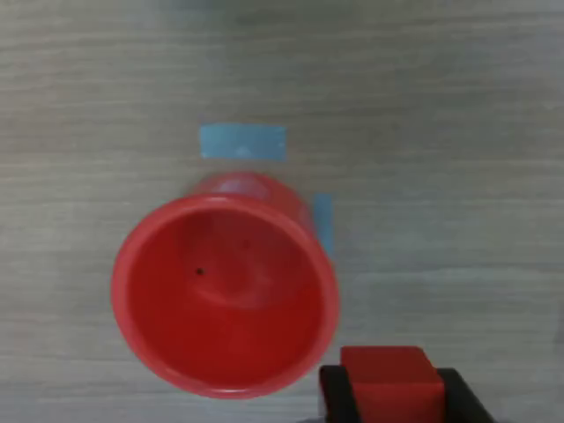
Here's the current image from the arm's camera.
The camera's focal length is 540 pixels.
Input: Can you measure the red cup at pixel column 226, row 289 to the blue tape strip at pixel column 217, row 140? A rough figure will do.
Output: 0.08 m.
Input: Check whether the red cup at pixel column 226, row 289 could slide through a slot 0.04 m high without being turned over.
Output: No.
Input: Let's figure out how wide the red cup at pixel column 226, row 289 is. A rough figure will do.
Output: 0.09 m.
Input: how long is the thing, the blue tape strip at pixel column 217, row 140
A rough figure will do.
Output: 0.04 m.
